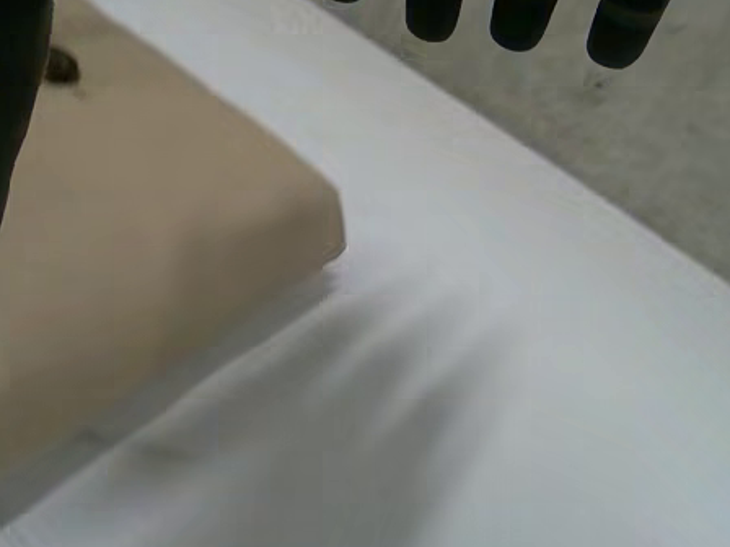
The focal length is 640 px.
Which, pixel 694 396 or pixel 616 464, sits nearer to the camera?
pixel 616 464

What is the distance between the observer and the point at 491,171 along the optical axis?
510 mm

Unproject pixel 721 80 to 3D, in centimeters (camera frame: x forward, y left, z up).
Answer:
(52.2, -28.0, 15.3)

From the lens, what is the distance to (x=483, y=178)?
48.9 centimetres

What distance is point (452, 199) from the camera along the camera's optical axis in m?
0.432

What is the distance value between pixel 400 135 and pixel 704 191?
26.8 cm

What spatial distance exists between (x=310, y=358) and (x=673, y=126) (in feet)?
1.428

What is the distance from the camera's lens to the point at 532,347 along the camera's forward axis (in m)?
0.332

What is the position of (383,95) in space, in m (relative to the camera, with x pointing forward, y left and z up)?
(0.539, -0.015, 0.150)

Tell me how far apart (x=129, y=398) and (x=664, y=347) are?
0.325m

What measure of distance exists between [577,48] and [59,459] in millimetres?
538

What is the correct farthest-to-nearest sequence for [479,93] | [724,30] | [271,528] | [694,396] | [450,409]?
[479,93]
[724,30]
[694,396]
[450,409]
[271,528]

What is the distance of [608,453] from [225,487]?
0.592 feet

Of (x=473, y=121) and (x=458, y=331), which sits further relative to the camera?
(x=473, y=121)

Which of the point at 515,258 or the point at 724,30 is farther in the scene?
the point at 724,30

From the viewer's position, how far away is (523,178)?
53.1cm

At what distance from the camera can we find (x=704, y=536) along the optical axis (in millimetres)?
279

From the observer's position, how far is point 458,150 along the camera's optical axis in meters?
0.514

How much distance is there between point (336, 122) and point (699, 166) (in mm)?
315

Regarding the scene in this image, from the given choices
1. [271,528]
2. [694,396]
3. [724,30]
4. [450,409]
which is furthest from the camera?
[724,30]

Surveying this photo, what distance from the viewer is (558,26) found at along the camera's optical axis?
0.569m

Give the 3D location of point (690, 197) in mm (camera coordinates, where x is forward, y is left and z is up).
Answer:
(560, -274, 64)

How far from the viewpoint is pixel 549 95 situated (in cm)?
59.1
